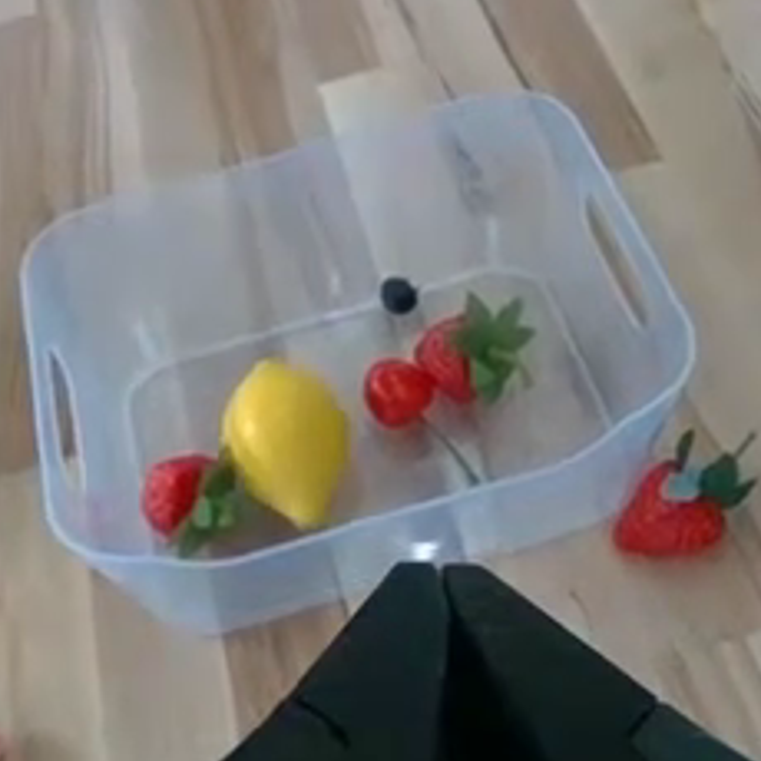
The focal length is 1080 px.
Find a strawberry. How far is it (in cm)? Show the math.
Location: (670, 524)
Endpoints: (647, 470), (724, 516)
Span in the image = √((724 - 647)² + (516 - 470)²) = 90 px
Real span ≈ 2.9 cm
Distance from the camera = focal length · real span / span in the image = 1080 · 2.9 / 90 = 34.8 cm
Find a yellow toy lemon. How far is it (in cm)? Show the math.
Location: (289, 425)
Endpoints: (260, 501), (310, 375)
Span in the image = √((310 - 260)² + (501 - 375)²) = 136 px
Real span ≈ 4.6 cm
Distance from the camera = focal length · real span / span in the image = 1080 · 4.6 / 136 = 36.5 cm
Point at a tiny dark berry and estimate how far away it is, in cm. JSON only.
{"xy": [398, 292], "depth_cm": 41.5}
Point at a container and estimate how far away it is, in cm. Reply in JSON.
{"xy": [213, 272], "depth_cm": 44.0}
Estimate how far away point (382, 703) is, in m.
0.074
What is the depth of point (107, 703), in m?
0.348
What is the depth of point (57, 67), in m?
0.526
